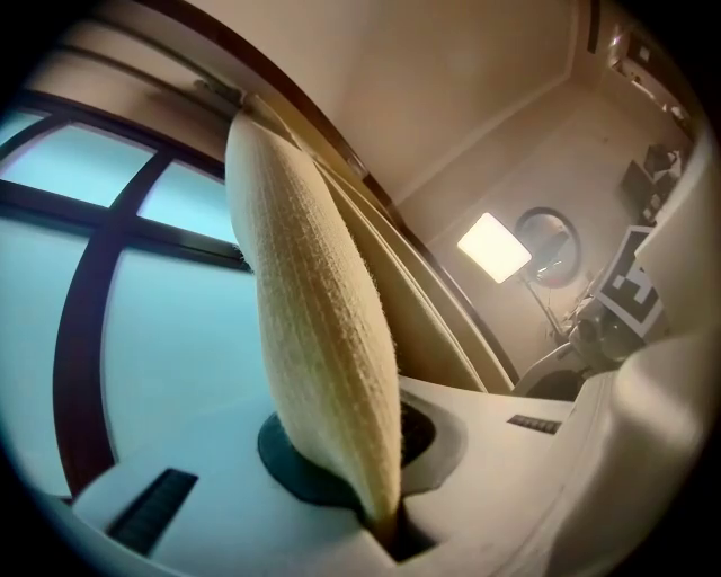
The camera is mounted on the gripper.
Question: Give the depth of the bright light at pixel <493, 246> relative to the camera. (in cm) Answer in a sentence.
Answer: The camera sees the bright light at pixel <493, 246> at a depth of 87.5 centimetres.

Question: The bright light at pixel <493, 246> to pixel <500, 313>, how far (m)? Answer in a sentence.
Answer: Between the bright light at pixel <493, 246> and pixel <500, 313>, the distance is 0.742 metres.

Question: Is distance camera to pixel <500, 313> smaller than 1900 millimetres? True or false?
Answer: true

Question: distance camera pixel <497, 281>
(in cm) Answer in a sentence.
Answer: Pixel <497, 281> appears at a camera distance of 95.2 centimetres.

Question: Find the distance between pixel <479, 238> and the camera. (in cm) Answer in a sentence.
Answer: From the lens, pixel <479, 238> is about 92.2 centimetres away.

